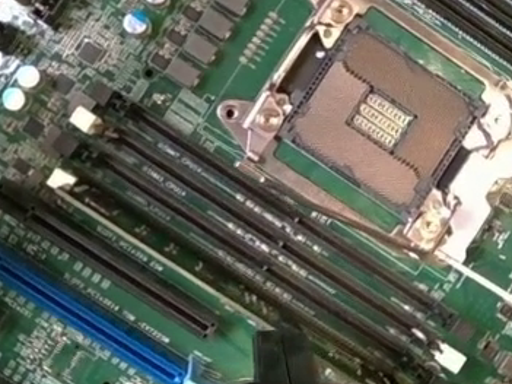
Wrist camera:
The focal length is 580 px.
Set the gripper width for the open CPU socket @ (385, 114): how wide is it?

87 millimeters wide.

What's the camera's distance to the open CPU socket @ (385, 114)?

Its depth is about 211 millimeters.

